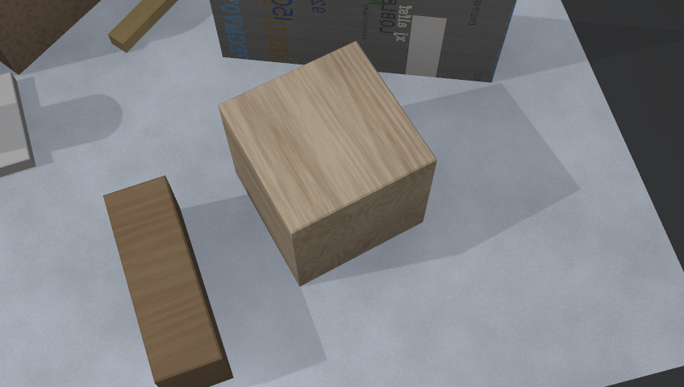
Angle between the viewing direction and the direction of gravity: 25°
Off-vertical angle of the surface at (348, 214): 0°
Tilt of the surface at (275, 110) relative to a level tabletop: 0°
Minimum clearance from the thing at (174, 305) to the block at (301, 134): 3 cm
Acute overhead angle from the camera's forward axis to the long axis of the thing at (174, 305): 20°
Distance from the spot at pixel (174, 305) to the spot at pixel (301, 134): 8 cm
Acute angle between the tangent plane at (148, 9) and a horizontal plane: 0°
